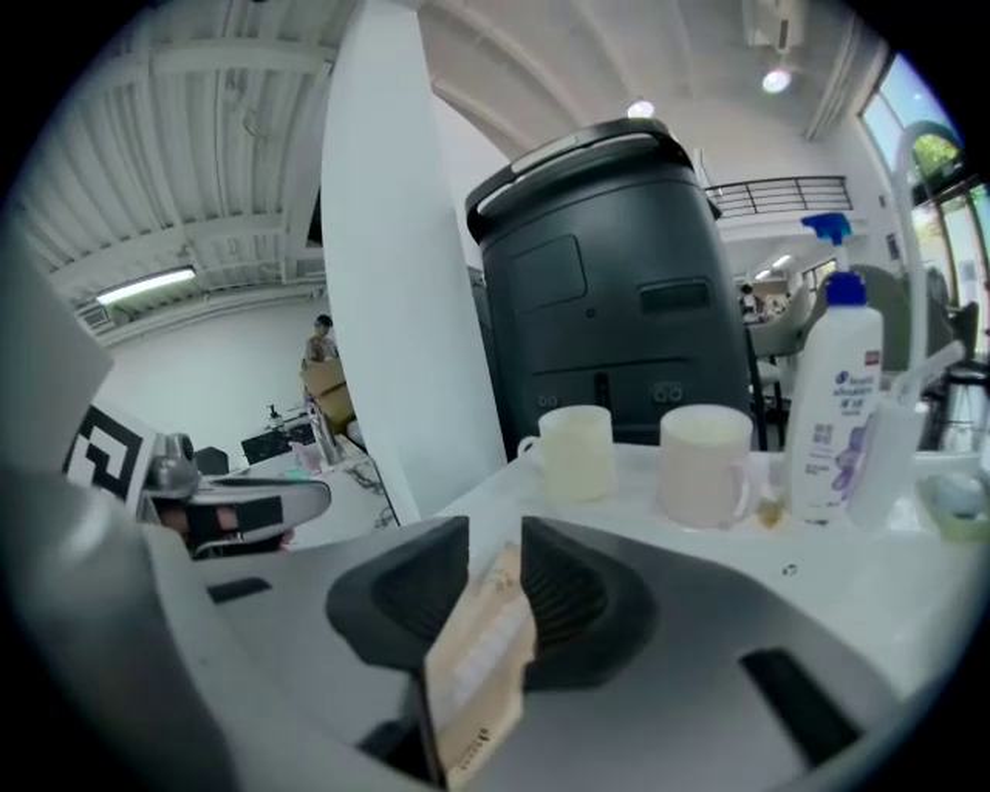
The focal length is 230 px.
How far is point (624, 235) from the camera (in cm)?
32.4
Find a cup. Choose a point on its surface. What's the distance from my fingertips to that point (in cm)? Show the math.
Where the fingertips would meet: pixel (483, 509), depth ≈ 10.7 cm
Cup: pixel (576, 455), depth ≈ 24.4 cm
Forward = object depth - fingertip depth = 24.4 - 10.7 = 13.7 cm
Right of the fingertips ≈ 9.2 cm
Down from the fingertips ≈ 0.8 cm
Straight-line distance = √(forward² + right² + down²) = √(13.7² + 9.2² + 0.8²) = 16.5 cm
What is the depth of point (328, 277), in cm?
41.4
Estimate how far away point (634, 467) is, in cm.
26.5
